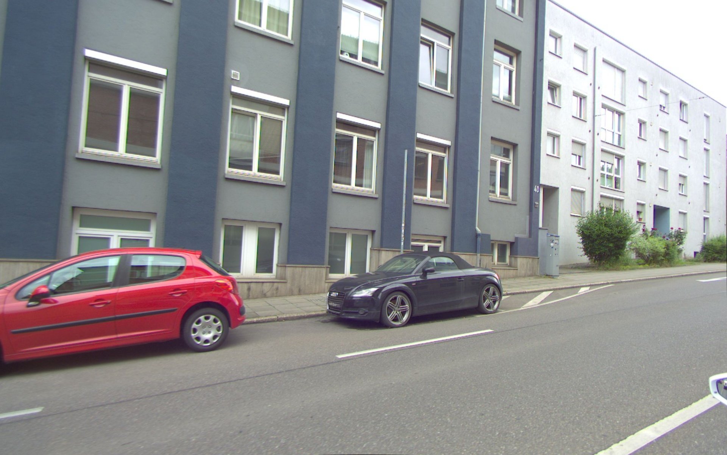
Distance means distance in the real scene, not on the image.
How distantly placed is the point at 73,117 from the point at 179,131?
2014 mm

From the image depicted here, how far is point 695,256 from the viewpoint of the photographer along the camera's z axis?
2588 cm

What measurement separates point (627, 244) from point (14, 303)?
85.1 feet

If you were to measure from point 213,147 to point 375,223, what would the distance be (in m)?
5.08

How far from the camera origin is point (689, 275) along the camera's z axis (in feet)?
52.3

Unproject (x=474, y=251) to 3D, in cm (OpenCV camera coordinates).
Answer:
(395, 76, 1357)

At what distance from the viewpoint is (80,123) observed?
8069mm

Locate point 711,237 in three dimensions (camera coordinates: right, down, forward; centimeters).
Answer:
(2403, 52, 2597)

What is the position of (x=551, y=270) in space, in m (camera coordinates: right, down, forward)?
(7.50, 1.56, 15.07)

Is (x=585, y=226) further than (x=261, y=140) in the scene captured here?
Yes

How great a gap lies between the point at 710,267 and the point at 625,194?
6507 mm

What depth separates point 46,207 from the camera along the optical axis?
7.52 meters

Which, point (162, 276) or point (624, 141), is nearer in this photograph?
point (162, 276)

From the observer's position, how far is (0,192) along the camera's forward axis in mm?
7170

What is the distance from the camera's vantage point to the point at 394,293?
6933 mm

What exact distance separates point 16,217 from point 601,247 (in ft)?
71.6

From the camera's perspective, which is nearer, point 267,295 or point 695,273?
point 267,295

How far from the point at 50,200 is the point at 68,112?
1.84 metres

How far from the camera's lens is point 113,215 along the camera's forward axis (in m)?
8.42

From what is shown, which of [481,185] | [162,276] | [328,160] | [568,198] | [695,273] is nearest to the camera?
[162,276]

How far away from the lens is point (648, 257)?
21377 millimetres

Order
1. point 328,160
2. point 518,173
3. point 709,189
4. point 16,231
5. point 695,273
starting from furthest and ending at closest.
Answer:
point 709,189, point 695,273, point 518,173, point 328,160, point 16,231

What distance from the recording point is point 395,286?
7135 mm
